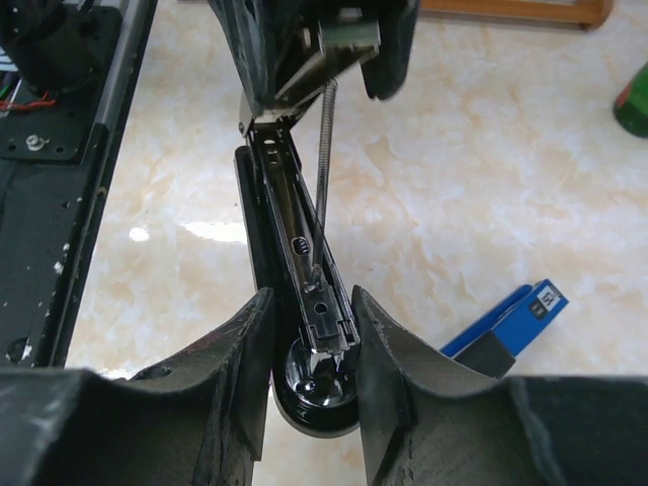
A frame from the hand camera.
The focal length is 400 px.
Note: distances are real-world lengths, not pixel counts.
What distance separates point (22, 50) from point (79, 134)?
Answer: Roughly 7.4 centimeters
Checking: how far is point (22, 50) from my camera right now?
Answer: Roughly 32.5 centimeters
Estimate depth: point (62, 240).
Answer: Roughly 32.1 centimeters
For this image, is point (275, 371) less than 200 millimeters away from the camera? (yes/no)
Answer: Yes
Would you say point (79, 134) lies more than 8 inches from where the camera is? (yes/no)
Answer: Yes
